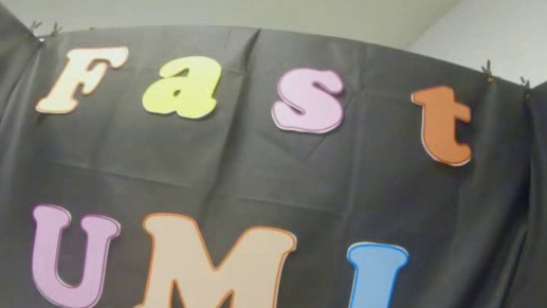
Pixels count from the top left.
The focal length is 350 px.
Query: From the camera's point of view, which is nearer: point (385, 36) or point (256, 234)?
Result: point (256, 234)
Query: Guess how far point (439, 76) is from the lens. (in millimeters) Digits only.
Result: 957
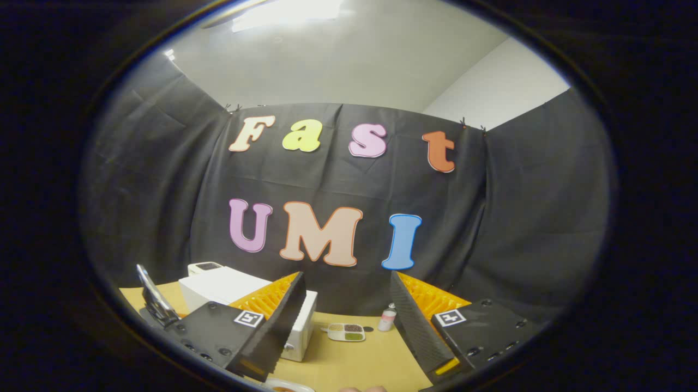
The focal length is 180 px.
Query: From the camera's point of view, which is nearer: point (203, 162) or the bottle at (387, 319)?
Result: bottle at (387, 319)
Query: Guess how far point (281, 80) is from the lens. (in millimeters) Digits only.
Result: 1571
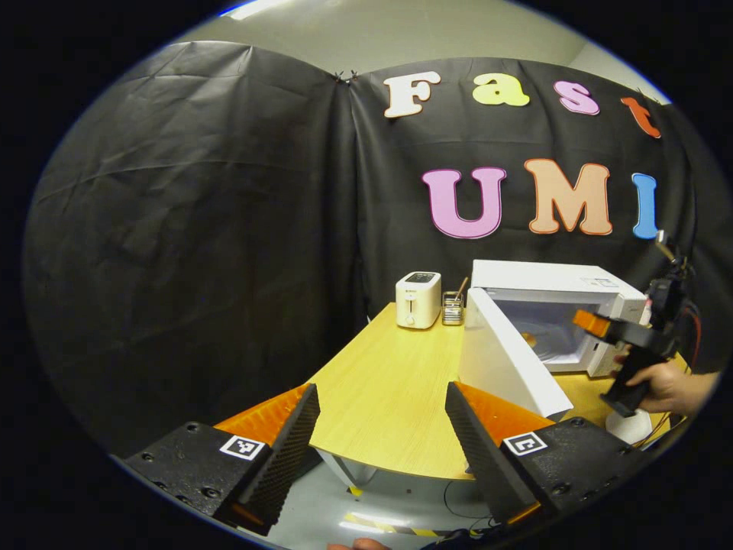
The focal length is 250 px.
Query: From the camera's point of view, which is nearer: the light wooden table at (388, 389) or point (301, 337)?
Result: light wooden table at (388, 389)
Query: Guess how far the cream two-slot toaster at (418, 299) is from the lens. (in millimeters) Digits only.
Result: 665
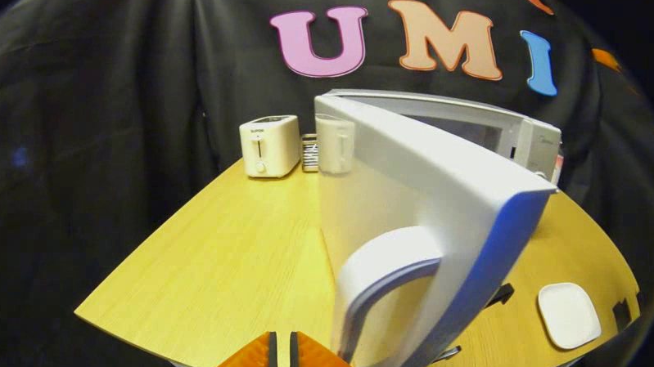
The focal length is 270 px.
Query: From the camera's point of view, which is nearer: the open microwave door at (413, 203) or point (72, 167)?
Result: open microwave door at (413, 203)
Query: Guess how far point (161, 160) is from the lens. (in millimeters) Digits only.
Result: 640
